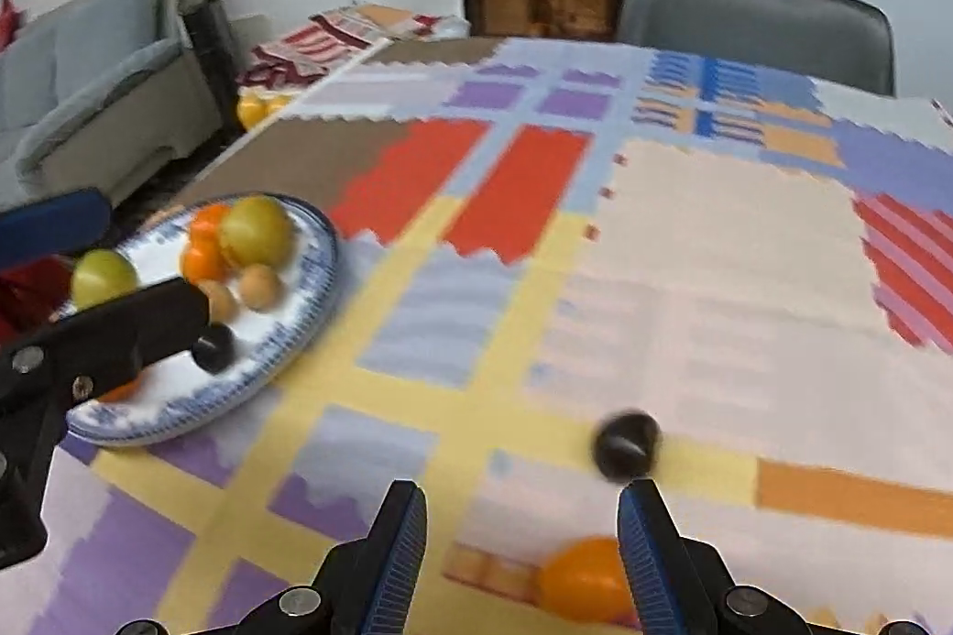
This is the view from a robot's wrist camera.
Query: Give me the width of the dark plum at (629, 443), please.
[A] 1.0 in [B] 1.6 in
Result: A
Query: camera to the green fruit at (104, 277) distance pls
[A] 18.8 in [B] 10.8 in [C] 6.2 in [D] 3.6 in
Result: B
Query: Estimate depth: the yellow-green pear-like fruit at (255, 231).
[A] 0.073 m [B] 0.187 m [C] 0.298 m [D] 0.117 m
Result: C
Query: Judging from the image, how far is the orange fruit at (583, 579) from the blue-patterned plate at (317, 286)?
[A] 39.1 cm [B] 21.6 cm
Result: B
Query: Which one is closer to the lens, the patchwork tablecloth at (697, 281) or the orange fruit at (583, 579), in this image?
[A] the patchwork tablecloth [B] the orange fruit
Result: B
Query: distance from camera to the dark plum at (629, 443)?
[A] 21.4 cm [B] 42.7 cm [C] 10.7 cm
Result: A
